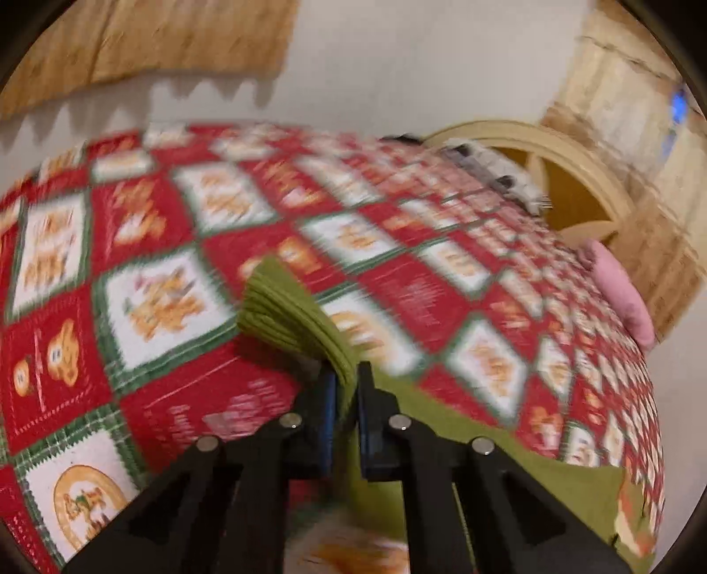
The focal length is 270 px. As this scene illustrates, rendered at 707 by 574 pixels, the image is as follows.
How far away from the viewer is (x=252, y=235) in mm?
224

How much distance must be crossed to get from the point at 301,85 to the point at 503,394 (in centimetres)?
161.3

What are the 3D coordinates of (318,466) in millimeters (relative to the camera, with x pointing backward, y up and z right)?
(-60, -42, -7)

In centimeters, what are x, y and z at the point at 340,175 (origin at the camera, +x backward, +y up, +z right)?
(-40.1, 20.3, -0.8)

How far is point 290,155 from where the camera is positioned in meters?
0.398

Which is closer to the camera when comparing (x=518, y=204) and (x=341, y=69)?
(x=518, y=204)

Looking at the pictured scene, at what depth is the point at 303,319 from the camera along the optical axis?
12.0 centimetres

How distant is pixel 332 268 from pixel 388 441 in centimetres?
17.7

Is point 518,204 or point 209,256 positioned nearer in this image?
point 209,256

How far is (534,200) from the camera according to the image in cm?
95.4

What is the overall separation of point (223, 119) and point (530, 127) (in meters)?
1.676

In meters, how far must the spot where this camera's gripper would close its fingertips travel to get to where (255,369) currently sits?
0.051

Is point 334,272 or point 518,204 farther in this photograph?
point 518,204

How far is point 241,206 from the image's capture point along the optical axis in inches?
9.80

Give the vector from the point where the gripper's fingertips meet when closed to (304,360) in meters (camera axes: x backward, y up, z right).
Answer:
(-0.027, 0.000, -0.024)

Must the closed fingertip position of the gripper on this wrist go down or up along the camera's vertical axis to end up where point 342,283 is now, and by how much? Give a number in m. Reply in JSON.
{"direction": "up", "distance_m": 0.050}

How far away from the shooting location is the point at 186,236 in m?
0.191

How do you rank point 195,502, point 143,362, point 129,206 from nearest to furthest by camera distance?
point 195,502 < point 143,362 < point 129,206

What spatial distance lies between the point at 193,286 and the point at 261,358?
2.80 inches

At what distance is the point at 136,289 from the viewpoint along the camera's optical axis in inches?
5.54

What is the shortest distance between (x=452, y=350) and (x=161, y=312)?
215mm

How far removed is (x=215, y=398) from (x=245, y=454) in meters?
0.074

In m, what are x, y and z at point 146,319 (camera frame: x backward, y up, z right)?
(-0.132, -0.011, -0.120)

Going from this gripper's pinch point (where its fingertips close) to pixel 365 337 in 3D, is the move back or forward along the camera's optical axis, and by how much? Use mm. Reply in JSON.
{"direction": "forward", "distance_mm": 57}

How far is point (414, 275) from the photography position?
0.864ft

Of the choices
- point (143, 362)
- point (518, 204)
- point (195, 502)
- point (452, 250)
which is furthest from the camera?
point (518, 204)

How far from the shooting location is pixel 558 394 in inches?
8.62
